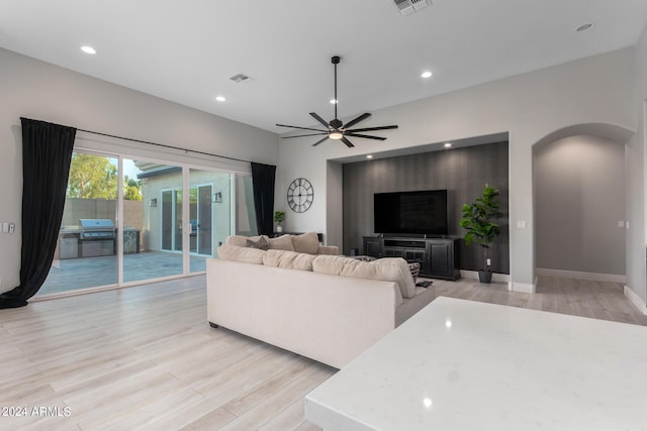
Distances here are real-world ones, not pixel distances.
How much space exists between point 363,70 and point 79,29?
3538 mm

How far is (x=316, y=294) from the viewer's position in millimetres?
2525

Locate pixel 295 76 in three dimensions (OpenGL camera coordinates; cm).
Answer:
(-42, 212, -482)

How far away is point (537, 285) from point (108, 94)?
299 inches

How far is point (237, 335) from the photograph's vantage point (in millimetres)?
3213

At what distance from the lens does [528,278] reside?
4848 millimetres

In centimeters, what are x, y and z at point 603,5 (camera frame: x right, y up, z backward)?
(292, 220, -332)

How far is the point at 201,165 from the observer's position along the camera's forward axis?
252 inches

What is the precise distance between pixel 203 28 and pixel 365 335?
3703 mm

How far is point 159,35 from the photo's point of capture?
12.4 feet

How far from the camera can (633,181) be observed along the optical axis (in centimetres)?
429

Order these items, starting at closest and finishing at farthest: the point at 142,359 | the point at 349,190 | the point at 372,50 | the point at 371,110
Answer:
the point at 142,359
the point at 372,50
the point at 371,110
the point at 349,190

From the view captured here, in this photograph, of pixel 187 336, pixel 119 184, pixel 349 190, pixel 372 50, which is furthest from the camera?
pixel 349 190

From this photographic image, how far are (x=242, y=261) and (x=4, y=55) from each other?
426 centimetres

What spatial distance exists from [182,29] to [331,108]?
10.3 feet

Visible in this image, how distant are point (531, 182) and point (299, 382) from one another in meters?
4.51

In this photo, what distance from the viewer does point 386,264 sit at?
2.35 m

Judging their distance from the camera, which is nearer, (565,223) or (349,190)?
(565,223)

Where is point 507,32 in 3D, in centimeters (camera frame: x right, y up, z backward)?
(218, 216, -376)

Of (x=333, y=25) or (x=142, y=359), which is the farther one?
(x=333, y=25)

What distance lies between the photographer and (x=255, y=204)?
741 cm

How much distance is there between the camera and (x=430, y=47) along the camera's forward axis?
407 centimetres

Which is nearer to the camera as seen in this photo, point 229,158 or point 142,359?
point 142,359
